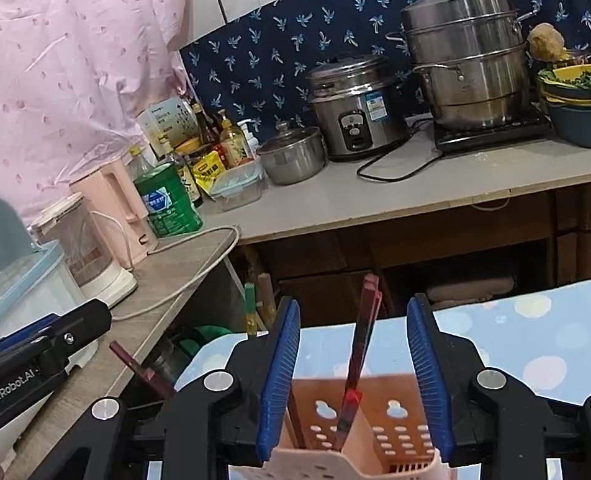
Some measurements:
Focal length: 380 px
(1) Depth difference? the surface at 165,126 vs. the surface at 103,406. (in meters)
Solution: 1.144 metres.
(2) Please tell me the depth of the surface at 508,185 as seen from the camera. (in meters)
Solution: 0.619 metres.
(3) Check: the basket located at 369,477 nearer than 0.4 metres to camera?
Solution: Yep.
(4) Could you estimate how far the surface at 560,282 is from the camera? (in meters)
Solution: 0.807 metres.
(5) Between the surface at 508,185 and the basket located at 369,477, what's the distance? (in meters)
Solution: 0.585 metres.
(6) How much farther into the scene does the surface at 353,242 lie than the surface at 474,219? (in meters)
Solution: 0.136 metres.
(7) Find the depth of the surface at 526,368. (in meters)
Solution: 0.337 metres.
